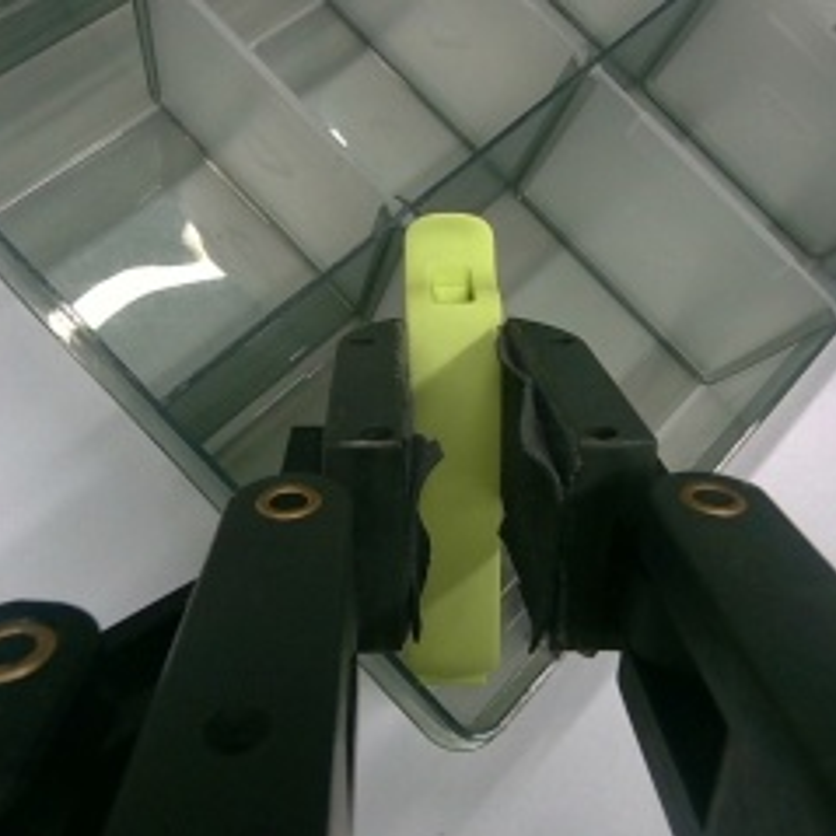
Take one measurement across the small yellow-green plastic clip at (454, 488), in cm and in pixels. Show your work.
True span ≈ 6.1 cm
Edge pixels: (454, 215), (454, 680)
Span in the image = 680 − 215 = 465 px
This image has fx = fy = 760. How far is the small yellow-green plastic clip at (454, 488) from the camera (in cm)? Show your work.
Depth = focal length × true span / span in the image = 760 × 6.1 / 465 = 10.0 cm
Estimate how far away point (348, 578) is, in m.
0.065
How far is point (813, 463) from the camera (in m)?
0.173
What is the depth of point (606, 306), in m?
0.172
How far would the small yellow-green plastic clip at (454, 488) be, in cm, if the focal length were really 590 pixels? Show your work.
Depth = focal length × true span / span in the image = 590 × 6.1 / 465 = 7.7 cm
